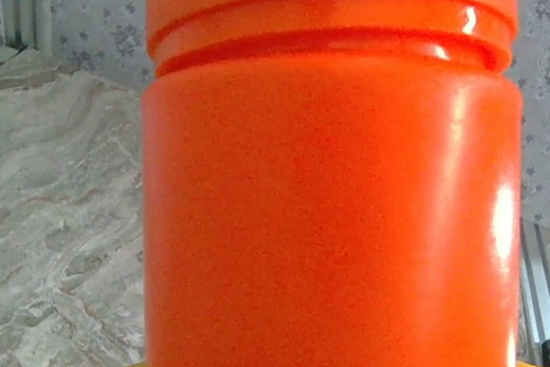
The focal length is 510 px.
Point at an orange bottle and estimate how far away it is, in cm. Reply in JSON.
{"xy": [328, 247], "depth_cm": 5.0}
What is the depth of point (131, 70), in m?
0.702
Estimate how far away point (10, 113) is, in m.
0.558
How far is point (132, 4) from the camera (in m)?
0.638
